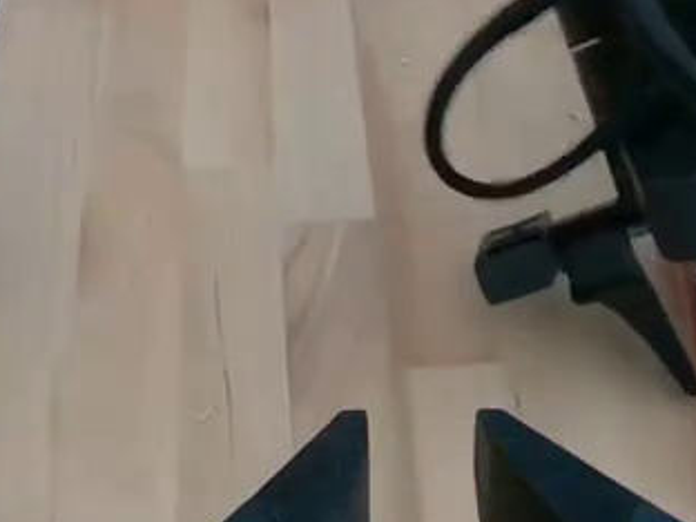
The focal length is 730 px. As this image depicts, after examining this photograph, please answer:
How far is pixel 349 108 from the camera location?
38.7 centimetres

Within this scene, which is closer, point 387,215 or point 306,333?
point 306,333

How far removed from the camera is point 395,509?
282mm

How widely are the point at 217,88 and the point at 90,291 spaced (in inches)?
5.16

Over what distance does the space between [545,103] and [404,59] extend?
8.0cm

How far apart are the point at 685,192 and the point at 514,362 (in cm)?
11.9

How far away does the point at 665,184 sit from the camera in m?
0.224

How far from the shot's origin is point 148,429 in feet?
0.965

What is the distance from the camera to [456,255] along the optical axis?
344 millimetres

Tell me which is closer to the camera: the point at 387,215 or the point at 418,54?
the point at 387,215

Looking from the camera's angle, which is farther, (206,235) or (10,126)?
(10,126)

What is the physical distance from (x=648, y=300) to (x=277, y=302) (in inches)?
6.20

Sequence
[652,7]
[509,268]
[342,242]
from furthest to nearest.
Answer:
[342,242]
[509,268]
[652,7]

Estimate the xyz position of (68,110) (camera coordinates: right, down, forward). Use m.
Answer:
(-0.143, -0.076, 0.378)

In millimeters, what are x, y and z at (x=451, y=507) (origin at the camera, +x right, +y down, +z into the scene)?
(42, 99, 283)

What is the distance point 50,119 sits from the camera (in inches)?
14.71

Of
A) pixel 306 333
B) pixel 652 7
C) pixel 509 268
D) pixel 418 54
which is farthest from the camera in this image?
pixel 418 54

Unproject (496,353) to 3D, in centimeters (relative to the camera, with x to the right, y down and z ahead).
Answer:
(6.6, 4.1, 31.9)

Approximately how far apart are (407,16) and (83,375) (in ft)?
0.874

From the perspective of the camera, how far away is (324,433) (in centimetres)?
9.3

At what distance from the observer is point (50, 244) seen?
337 millimetres

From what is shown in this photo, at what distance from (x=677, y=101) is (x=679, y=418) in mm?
147

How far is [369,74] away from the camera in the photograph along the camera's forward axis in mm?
400
